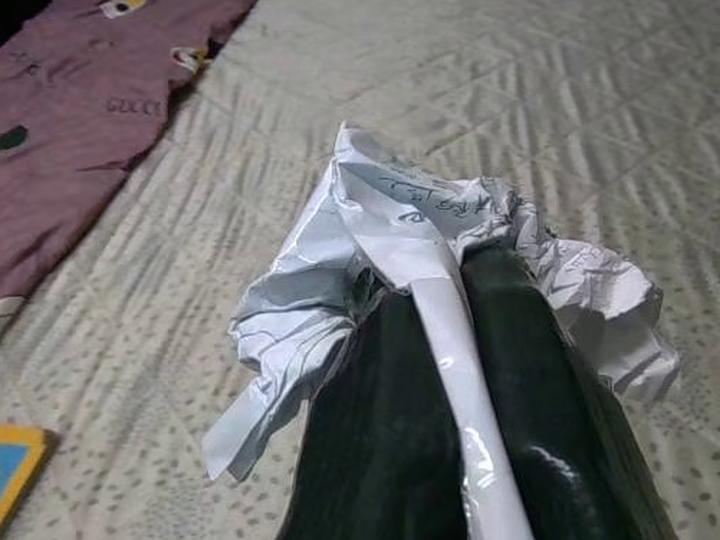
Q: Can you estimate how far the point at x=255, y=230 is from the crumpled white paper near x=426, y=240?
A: It comes to 588 millimetres.
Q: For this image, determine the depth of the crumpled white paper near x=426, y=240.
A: Depth: 89 millimetres.
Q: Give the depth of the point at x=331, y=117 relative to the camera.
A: It's about 803 millimetres away.
